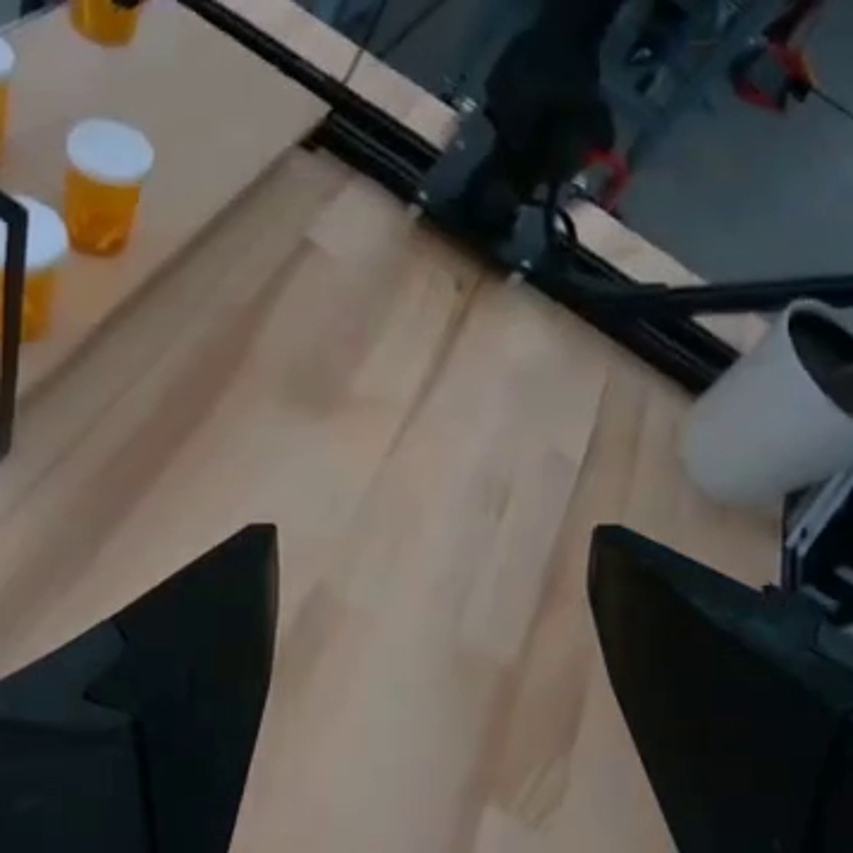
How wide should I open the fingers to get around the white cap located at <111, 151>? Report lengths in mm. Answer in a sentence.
The true width of the white cap located at <111, 151> is 44mm.
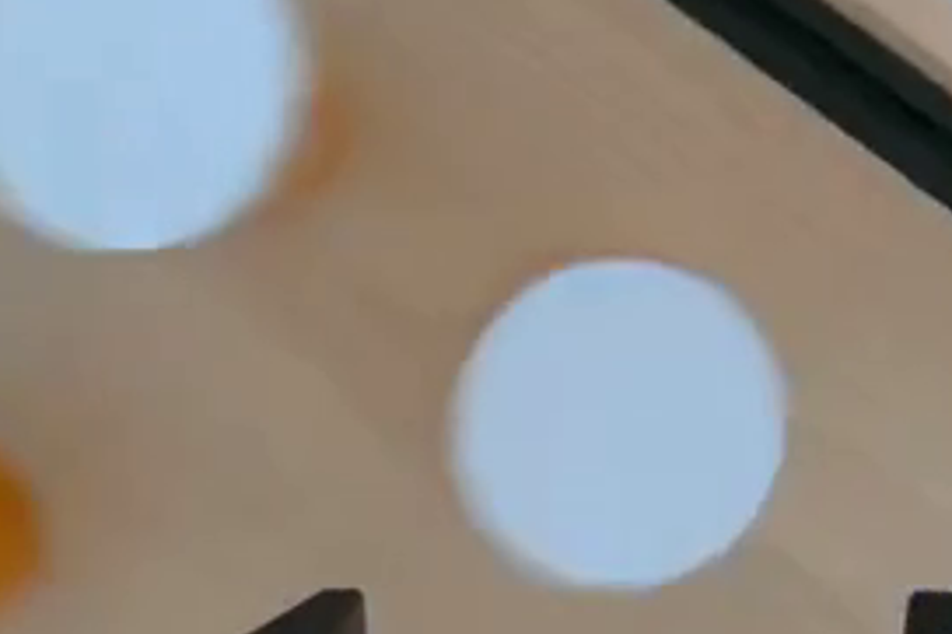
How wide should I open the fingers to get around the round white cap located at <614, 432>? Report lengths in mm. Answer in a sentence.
The true width of the round white cap located at <614, 432> is 46mm.
